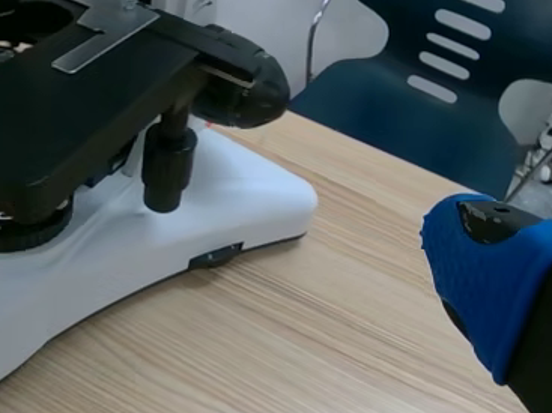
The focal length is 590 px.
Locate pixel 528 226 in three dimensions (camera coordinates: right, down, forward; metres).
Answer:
(0.040, 0.003, 0.097)

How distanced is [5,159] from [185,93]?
3.89 inches

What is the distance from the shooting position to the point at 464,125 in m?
1.219

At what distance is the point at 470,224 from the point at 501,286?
0.043 ft

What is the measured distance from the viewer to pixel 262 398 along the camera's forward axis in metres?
0.345

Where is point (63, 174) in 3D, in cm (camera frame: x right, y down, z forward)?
(-7.0, -1.0, 19.1)

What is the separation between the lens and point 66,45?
239 mm

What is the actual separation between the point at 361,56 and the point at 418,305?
1.003m

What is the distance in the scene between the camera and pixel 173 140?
11.56 inches

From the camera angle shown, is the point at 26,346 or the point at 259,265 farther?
the point at 259,265

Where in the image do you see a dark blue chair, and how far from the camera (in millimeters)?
[473, 38], 1173 millimeters

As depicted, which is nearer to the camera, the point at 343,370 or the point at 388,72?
the point at 343,370

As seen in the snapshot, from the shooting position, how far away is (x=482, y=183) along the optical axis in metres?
1.080

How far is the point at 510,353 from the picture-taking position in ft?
0.325

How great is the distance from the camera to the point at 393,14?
1.204 meters

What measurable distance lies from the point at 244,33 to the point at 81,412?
3.573 feet

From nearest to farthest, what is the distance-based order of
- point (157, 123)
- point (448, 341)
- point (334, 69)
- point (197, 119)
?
1. point (157, 123)
2. point (197, 119)
3. point (448, 341)
4. point (334, 69)

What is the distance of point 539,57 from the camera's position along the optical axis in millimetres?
1105

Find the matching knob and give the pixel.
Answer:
[239,89]
